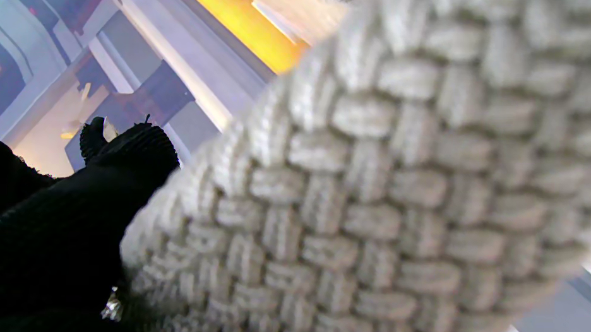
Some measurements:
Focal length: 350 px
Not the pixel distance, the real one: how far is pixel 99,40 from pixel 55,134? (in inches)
8.3 in
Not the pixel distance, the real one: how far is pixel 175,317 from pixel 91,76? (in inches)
28.8 in
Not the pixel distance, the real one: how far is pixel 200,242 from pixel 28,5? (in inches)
39.7 in
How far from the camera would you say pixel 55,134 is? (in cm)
63.6 cm
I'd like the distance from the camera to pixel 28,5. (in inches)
30.2 in
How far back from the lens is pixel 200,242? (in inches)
2.4 in
